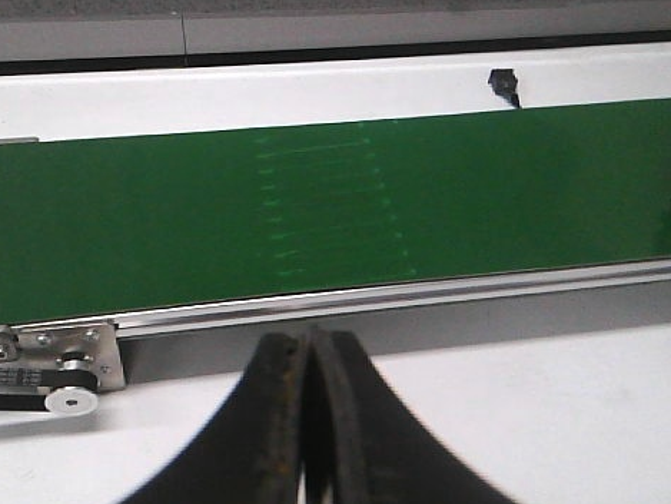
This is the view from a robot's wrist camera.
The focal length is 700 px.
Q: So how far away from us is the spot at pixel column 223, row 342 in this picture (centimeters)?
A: approx. 45.1 cm
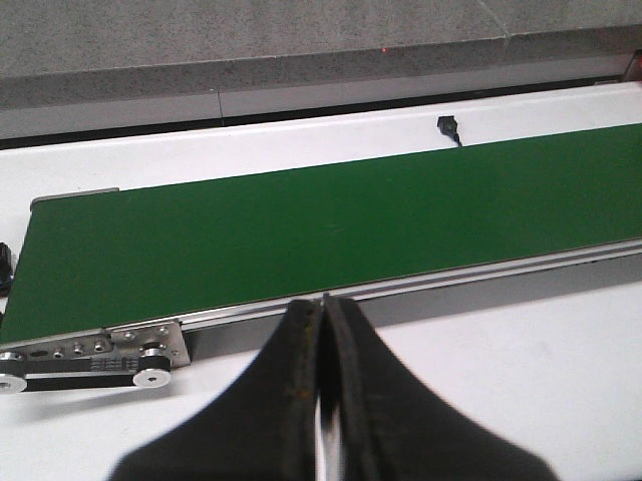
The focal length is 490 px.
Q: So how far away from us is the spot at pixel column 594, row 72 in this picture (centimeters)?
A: approx. 71.0 cm
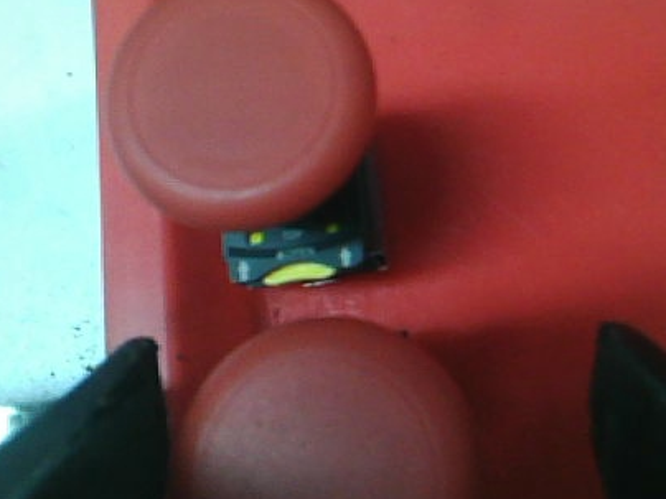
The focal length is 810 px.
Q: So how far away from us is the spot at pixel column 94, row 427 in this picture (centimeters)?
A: approx. 9.2 cm
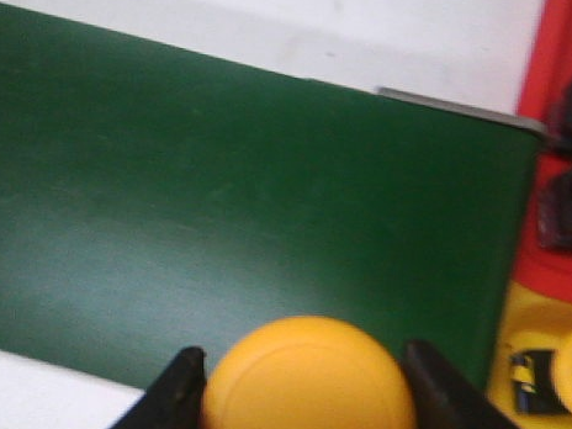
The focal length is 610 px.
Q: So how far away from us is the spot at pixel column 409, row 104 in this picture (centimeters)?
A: approx. 27.0 cm
